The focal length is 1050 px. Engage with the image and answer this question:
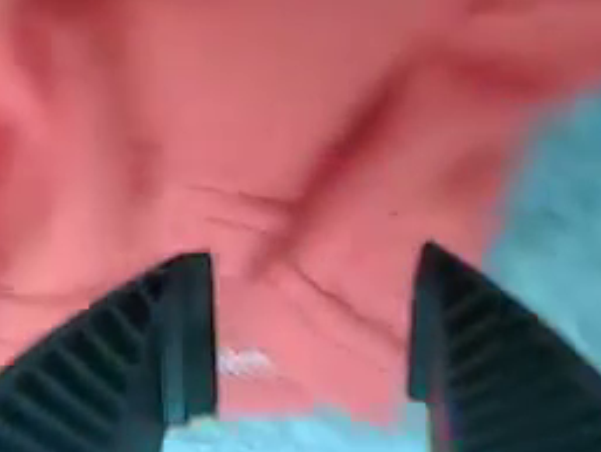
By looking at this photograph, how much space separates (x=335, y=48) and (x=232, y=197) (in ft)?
0.113

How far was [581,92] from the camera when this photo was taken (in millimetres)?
203

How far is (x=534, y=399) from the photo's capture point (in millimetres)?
106

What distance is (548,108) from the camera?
8.09 inches

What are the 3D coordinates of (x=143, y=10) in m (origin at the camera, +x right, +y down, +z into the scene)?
(-0.030, -0.041, 0.196)

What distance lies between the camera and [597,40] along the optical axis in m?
0.196

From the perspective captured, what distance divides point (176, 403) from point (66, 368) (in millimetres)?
18

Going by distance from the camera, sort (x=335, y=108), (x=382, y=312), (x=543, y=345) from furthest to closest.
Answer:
(x=382, y=312) → (x=335, y=108) → (x=543, y=345)

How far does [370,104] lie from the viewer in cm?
20.0

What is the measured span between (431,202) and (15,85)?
0.277 ft

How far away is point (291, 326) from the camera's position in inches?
8.84

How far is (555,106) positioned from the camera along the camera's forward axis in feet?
0.674

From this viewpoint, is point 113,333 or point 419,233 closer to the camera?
point 113,333

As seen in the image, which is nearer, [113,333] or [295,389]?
[113,333]

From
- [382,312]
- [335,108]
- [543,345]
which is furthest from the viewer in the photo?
[382,312]

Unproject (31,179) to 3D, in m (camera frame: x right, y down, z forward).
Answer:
(-0.054, -0.009, 0.210)

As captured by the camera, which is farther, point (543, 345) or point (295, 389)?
point (295, 389)

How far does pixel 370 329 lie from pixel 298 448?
0.033m

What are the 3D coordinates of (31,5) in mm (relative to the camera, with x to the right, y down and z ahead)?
(-51, -41, 196)

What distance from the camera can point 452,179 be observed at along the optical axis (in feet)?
0.680

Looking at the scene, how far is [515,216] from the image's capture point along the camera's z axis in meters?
0.214

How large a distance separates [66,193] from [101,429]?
0.368 ft

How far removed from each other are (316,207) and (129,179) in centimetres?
3.7
